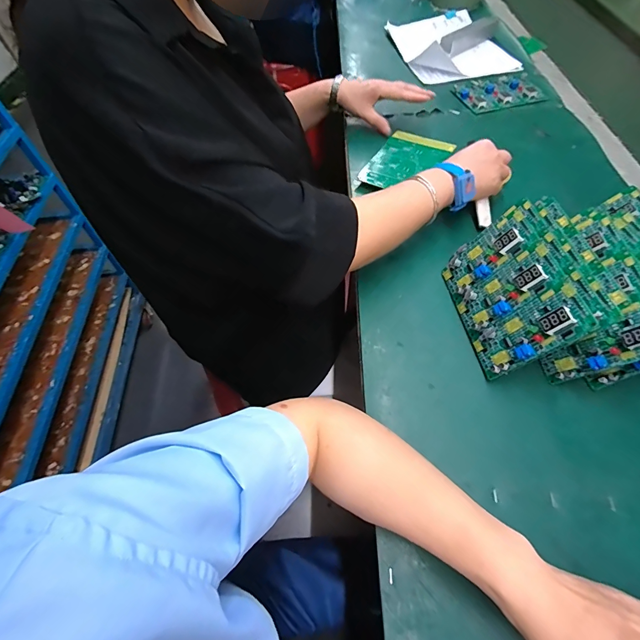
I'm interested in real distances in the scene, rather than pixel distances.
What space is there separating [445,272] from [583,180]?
11.06 inches

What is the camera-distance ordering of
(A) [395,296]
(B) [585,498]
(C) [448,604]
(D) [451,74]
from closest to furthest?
(C) [448,604]
(B) [585,498]
(A) [395,296]
(D) [451,74]

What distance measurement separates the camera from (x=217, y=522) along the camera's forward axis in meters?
0.202

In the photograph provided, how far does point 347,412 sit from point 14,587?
0.735ft

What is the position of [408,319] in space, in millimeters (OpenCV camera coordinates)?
(103, -1, 413)

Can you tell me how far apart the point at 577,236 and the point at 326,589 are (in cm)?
47.9

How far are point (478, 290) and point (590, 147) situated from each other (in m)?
0.381

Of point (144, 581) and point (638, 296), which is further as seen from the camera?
point (638, 296)

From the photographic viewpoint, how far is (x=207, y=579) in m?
0.170

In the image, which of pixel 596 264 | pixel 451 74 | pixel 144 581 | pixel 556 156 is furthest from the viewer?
pixel 451 74

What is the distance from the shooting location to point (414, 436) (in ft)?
1.106

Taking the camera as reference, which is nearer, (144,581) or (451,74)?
(144,581)

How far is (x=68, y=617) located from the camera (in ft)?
0.408

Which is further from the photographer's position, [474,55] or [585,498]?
[474,55]

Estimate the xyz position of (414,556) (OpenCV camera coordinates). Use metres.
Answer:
(0.075, 0.188, 0.283)

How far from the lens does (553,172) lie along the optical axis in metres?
0.528

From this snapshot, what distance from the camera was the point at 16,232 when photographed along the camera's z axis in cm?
73.5

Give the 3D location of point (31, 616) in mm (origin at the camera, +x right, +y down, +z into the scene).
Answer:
(-97, 100, 120)

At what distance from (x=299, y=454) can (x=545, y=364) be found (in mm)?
269

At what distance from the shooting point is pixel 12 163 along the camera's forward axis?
0.801 m

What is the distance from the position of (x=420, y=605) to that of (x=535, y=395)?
212 mm

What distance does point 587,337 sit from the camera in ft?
1.109

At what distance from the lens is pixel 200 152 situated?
31.0 centimetres
